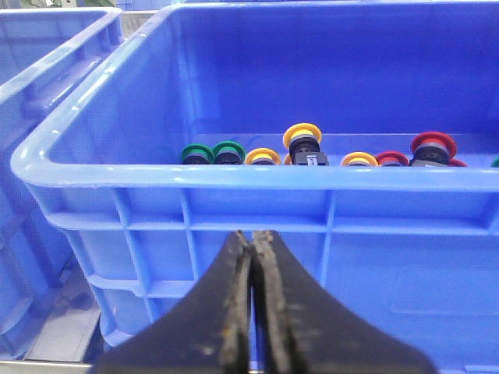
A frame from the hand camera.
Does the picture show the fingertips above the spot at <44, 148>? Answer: no
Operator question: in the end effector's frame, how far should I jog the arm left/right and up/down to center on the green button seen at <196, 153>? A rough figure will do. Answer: left by 5 cm, then down by 5 cm
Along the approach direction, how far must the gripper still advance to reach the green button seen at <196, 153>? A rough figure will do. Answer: about 29 cm
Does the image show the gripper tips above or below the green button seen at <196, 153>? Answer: below
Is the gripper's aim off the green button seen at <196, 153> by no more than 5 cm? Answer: no
